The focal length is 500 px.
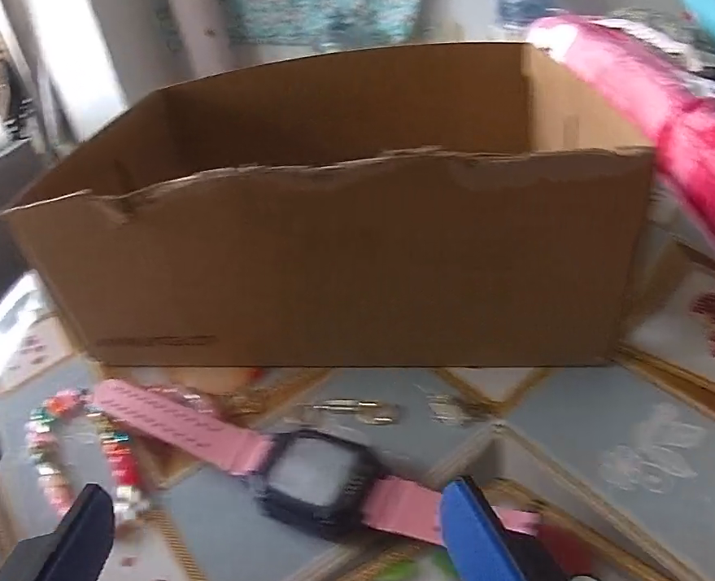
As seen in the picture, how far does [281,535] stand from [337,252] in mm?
116

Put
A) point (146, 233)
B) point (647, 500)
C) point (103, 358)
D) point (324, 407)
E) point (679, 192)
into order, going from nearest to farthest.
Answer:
point (647, 500)
point (146, 233)
point (324, 407)
point (103, 358)
point (679, 192)

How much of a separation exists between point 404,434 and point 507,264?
0.281ft

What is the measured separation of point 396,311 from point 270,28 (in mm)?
2153

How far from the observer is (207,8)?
6.010 ft

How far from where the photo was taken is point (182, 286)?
0.222 m

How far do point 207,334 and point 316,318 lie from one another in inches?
2.31

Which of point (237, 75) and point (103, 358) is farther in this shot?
point (237, 75)

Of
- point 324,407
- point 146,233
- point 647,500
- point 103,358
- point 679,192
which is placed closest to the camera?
point 647,500

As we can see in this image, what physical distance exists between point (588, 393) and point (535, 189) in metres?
0.104

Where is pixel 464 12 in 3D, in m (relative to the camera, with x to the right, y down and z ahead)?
(0.505, -1.217, 1.920)

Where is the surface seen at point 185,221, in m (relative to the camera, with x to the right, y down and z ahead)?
(-0.070, -0.030, 0.197)

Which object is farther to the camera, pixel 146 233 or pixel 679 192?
pixel 679 192

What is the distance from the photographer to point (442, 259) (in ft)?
0.649

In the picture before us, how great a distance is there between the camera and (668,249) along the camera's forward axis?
28.9cm

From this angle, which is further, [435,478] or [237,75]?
[237,75]

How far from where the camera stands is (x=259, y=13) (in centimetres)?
194.0

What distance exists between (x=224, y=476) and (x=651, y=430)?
19.7 cm

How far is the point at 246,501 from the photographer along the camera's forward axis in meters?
0.195

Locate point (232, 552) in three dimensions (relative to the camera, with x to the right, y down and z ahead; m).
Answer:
(-0.048, 0.104, 0.176)

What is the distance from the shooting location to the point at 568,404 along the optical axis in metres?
0.215

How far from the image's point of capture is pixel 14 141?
138.0 centimetres

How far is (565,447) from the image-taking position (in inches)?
7.75
